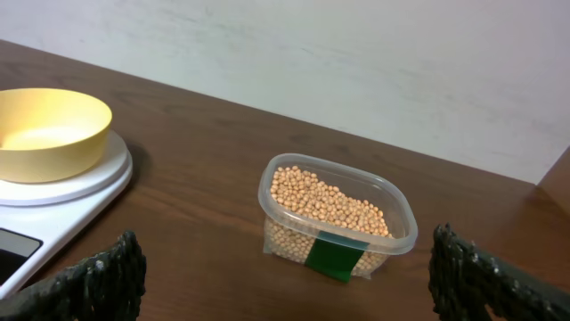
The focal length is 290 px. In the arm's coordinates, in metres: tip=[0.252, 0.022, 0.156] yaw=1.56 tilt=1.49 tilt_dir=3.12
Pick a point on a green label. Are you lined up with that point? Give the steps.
Green label: pixel (333, 258)
Going straight down, the gripper lands: below the picture
Gap right in the picture ≈ 0.078 m
Gap up in the picture ≈ 0.131 m
Picture right, in the arm's axes = (cos(yaw), sin(yaw)) = (cos(1.56), sin(1.56)) = (0.011, 1.000)
Picture up, in the arm's axes = (-sin(yaw), cos(yaw)) = (-1.000, 0.011)
Move = gap right * picture right + gap up * picture up = 0.078 * (0.011, 1.000) + 0.131 * (-1.000, 0.011) = (-0.130, 0.079) m
Target = tip + move = (0.252, 0.022) + (-0.130, 0.079) = (0.122, 0.101) m
Distance to move = sqrt((-0.130)^2 + 0.079^2) = 0.152 m
Lined up (within 0.02 m)? 0.152 >= 0.02, so no
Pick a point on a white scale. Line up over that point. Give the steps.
White scale: pixel (48, 209)
Going straight down, the gripper lands: below the picture
Gap right in the picture ≈ -0.188 m
Gap up in the picture ≈ 0.135 m
Picture right, in the arm's axes = (cos(yaw), sin(yaw)) = (cos(1.56), sin(1.56)) = (0.011, 1.000)
Picture up, in the arm's axes = (-sin(yaw), cos(yaw)) = (-1.000, 0.011)
Move = gap right * picture right + gap up * picture up = -0.188 * (0.011, 1.000) + 0.135 * (-1.000, 0.011) = (-0.137, -0.187) m
Target = tip + move = (0.252, 0.022) + (-0.137, -0.187) = (0.115, -0.165) m
Distance to move = sqrt((-0.137)^2 + (-0.187)^2) = 0.232 m
Lined up before the move (within 0.02 m)? 0.232 >= 0.02, so no
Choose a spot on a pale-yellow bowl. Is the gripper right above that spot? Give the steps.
Pale-yellow bowl: pixel (54, 119)
Going straight down, the gripper lands: below the picture
Gap right in the picture ≈ -0.233 m
Gap up in the picture ≈ 0.220 m
Picture right, in the arm's axes = (cos(yaw), sin(yaw)) = (cos(1.56), sin(1.56)) = (0.011, 1.000)
Picture up, in the arm's axes = (-sin(yaw), cos(yaw)) = (-1.000, 0.011)
Move = gap right * picture right + gap up * picture up = -0.233 * (0.011, 1.000) + 0.220 * (-1.000, 0.011) = (-0.223, -0.231) m
Target = tip + move = (0.252, 0.022) + (-0.223, -0.231) = (0.029, -0.209) m
Distance to move = sqrt((-0.223)^2 + (-0.231)^2) = 0.321 m
Lined up (within 0.02 m)? 0.321 >= 0.02, so no
